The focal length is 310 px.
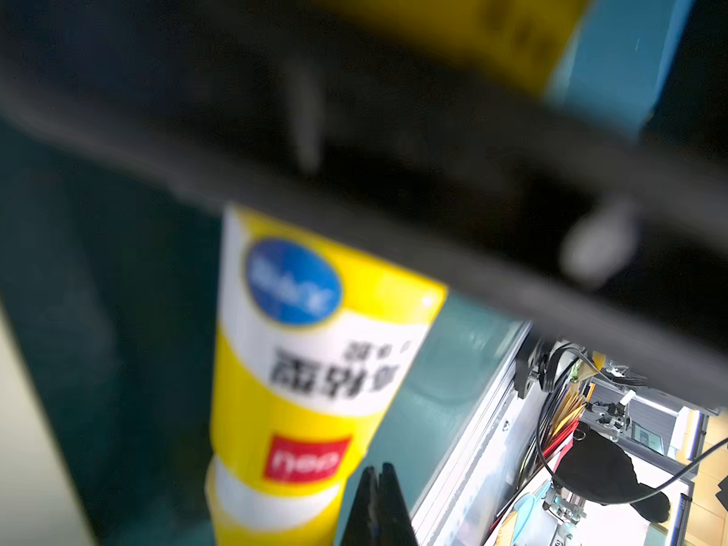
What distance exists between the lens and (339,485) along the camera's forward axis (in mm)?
61

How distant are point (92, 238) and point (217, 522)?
0.06 metres

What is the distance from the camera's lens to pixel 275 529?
0.06m

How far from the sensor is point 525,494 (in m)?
0.46

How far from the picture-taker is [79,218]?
0.04m

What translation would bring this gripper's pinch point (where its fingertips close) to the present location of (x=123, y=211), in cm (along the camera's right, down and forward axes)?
(-3.9, -6.4, -4.7)

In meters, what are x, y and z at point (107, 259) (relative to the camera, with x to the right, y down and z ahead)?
(-0.036, -0.002, 0.045)

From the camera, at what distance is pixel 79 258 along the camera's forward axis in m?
0.04

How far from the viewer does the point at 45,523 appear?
0.05 meters

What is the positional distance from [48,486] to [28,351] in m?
0.02

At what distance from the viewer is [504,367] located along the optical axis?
0.731ft

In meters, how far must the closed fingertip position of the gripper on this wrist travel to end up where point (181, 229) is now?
0.08

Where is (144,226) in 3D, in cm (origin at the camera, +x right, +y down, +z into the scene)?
(-3.2, -0.6, 4.7)

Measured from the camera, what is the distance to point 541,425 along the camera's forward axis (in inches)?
17.46

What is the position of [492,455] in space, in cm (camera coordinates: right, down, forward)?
(12.3, 16.2, 27.4)

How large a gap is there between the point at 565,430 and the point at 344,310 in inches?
24.61

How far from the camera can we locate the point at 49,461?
44 mm

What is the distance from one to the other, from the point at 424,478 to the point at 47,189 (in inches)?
7.41
